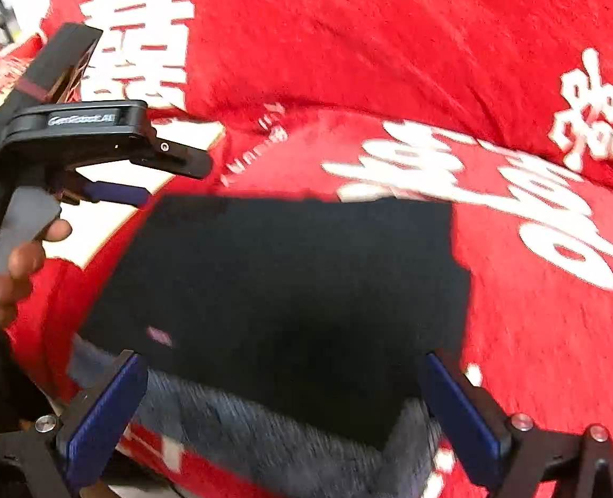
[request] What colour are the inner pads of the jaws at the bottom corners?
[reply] Dark blue
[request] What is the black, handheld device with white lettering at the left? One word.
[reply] Gripper
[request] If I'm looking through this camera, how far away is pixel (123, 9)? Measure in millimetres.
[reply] 495 mm
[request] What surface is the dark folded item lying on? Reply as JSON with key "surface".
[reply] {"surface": "red fabric with white patterns"}
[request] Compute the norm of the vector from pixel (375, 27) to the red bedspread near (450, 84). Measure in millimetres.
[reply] 136 mm
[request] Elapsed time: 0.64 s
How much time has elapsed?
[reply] The elapsed time is 0.64 s.
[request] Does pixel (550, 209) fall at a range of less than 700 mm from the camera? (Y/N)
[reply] Y
